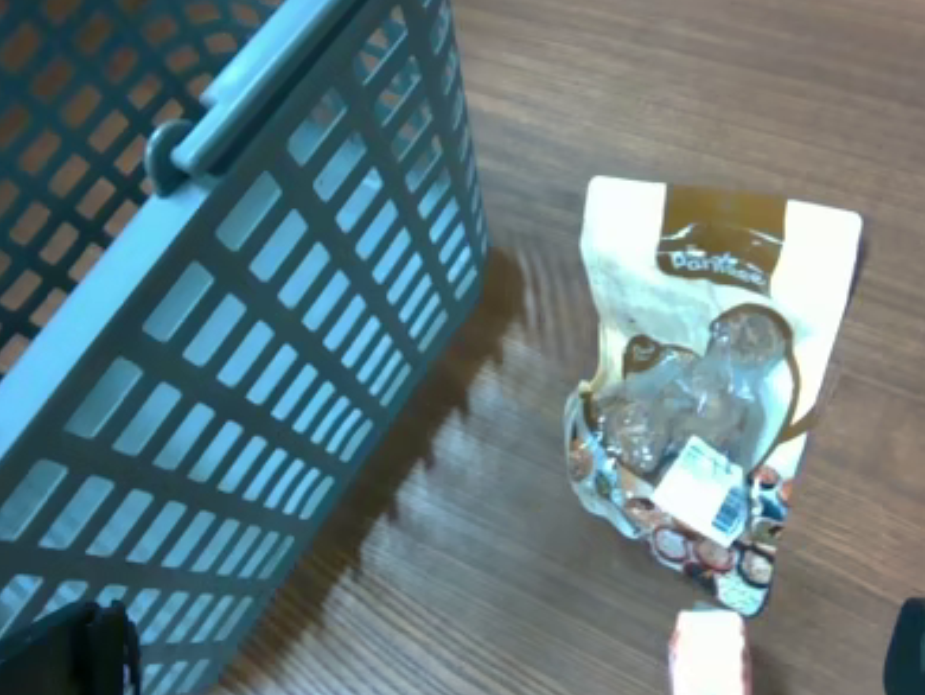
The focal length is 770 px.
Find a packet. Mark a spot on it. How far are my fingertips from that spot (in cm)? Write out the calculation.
Where the fingertips would meet: at (495, 644), depth ≈ 9.5 cm
Packet: at (722, 266), depth ≈ 42.1 cm
Forward = object depth − fingertip depth = 42.1 − 9.5 = 32.6 cm
Right of the fingertips ≈ 12.1 cm
Down from the fingertips ≈ -9.1 cm
Straight-line distance = √(forward² + right² + down²) = √(32.6² + 12.1² + (-9.1)²) = 35.9 cm
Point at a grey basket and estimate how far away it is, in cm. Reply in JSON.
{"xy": [183, 418], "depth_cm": 26.4}
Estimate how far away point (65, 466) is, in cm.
22.4
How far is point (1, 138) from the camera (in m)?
0.42
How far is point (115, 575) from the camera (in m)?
0.27
